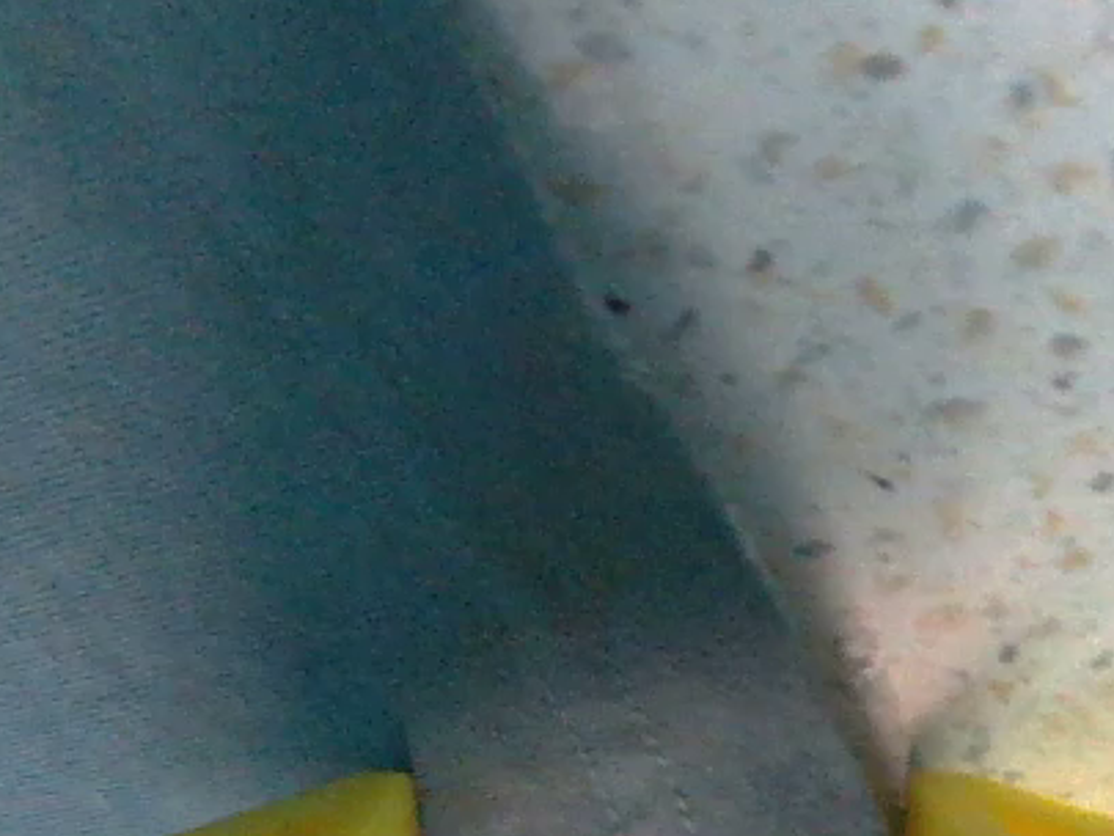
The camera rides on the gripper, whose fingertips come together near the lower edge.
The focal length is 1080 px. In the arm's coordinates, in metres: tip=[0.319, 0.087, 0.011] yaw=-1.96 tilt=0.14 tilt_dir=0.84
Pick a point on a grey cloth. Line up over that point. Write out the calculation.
Grey cloth: pixel (204, 455)
Spot straight below the gripper: (656, 819)
Gap right in the image ~ -0.036 m
Gap up in the image ~ 0.034 m
Image right, in the arm's axes = (cos(yaw), sin(yaw)) = (cos(-1.96), sin(-1.96)) = (-0.379, -0.925)
Image up, in the arm's axes = (-sin(yaw), cos(yaw)) = (0.925, -0.379)
Move = gap right * image right + gap up * image up = -0.036 * (-0.379, -0.925) + 0.034 * (0.925, -0.379) = (0.045, 0.020) m
Target = tip + move = (0.319, 0.087) + (0.045, 0.020) = (0.364, 0.107) m
Distance to move = sqrt(0.045**2 + 0.020**2) = 0.049 m
Lined up already (within 0.02 m)? 0.049 >= 0.02, so no
